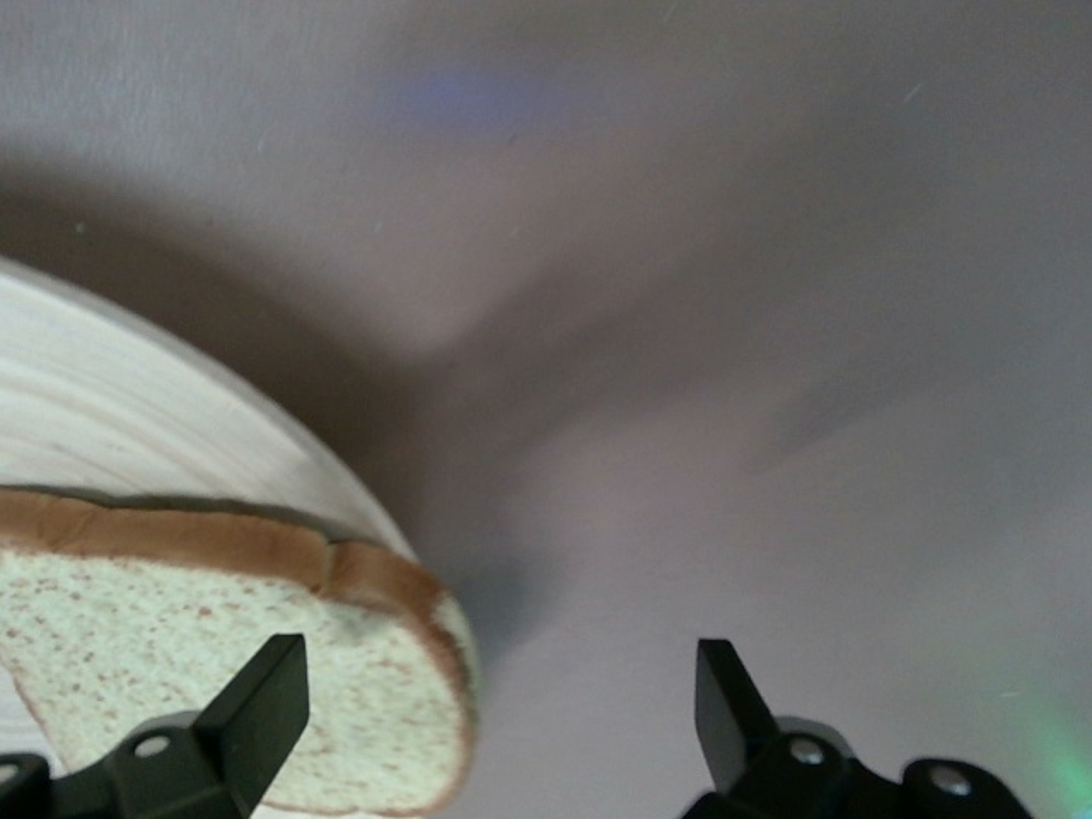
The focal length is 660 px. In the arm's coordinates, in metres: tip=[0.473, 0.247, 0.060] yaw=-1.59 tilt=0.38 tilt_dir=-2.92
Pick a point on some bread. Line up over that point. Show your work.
Bread: at (133, 609)
Going straight down, the gripper lands at: (497, 504)
Offset right in the image ≈ -0.097 m
Offset up in the image ≈ 0.005 m, ignoring height (the point only appears below the landing spot because of the viewpoint)
Image right, in the arm's axes = (cos(yaw), sin(yaw)) = (cos(-1.59), sin(-1.59)) = (-0.019, -1.000)
Image up, in the arm's axes = (-sin(yaw), cos(yaw)) = (1.000, -0.019)
Move = offset right × image right + offset up × image up = -0.097 × (-0.019, -1.000) + 0.005 × (1.000, -0.019) = (0.007, 0.097) m
New position = tip + move = (0.473, 0.247) + (0.007, 0.097) = (0.480, 0.344) m
Length of the move = √(0.007² + 0.097²) = 0.097 m
Lined up before the move (within 0.02 m)? 0.097 ≥ 0.02, so no
